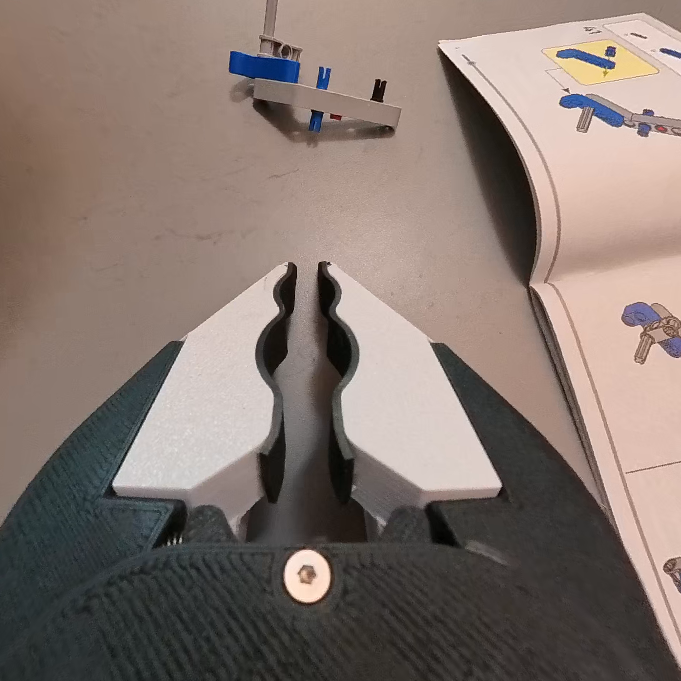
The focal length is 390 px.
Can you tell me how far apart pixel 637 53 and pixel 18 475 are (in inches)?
11.59

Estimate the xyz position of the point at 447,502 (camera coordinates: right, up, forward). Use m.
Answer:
(0.016, -0.025, 0.067)

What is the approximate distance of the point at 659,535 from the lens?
146mm

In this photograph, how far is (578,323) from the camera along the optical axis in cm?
15.3

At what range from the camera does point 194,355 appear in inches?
3.47

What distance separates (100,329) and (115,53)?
5.20 inches

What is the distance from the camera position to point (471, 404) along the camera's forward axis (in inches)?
3.25

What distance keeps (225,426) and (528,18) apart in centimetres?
23.5

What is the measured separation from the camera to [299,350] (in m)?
0.147

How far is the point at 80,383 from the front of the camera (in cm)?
13.8

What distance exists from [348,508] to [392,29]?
0.211 m

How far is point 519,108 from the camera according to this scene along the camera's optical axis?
15.0 cm

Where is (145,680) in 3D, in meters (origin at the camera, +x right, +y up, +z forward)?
(-0.021, -0.035, 0.044)

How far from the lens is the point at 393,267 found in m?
0.156

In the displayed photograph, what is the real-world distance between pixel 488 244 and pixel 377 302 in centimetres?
7.7

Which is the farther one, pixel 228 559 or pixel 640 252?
pixel 640 252

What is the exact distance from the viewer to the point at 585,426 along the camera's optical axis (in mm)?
148

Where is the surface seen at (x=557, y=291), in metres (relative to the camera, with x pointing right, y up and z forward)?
(0.081, 0.020, 0.155)

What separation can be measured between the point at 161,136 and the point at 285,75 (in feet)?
0.196

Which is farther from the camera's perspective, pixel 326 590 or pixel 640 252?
pixel 640 252
